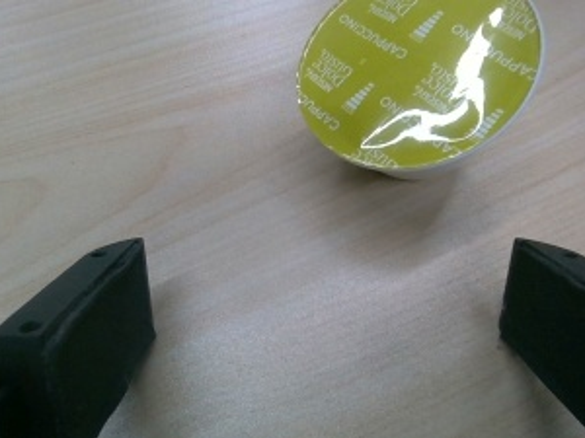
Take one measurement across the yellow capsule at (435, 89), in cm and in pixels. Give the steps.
True size ≈ 4.9 cm
Edge pixels: (299, 89), (531, 89)
Size in the image = 531 - 299 = 232 px
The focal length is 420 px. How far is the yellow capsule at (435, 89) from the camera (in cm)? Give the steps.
Distance = focal length · true size / size in the image = 420 · 4.9 / 232 = 8.9 cm
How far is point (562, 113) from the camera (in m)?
0.138
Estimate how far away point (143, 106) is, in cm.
14.1
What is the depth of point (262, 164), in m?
0.130
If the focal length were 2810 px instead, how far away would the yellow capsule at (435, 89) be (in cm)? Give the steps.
Distance = focal length · true size / size in the image = 2810 · 4.9 / 232 = 59.3 cm
